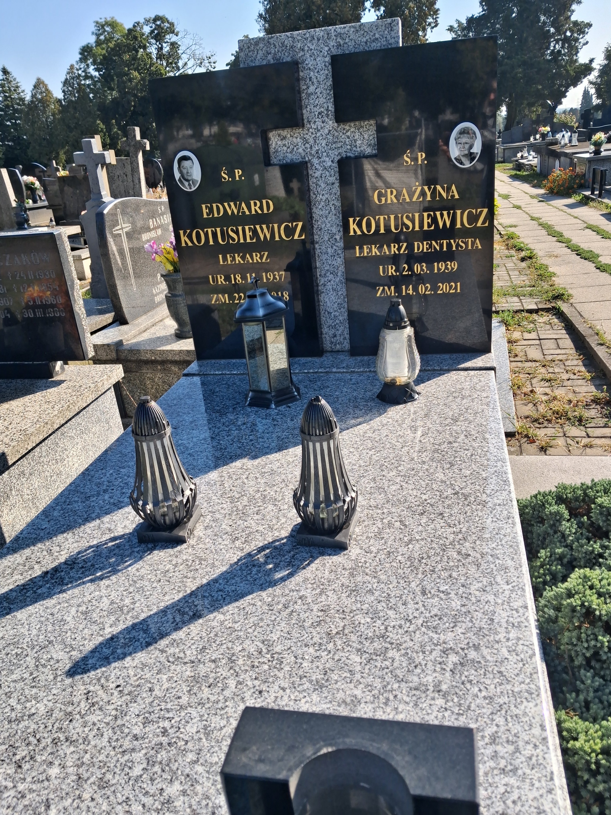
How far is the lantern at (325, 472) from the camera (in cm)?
117.7
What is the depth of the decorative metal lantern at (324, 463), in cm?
117.7
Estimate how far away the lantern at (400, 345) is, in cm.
175.6
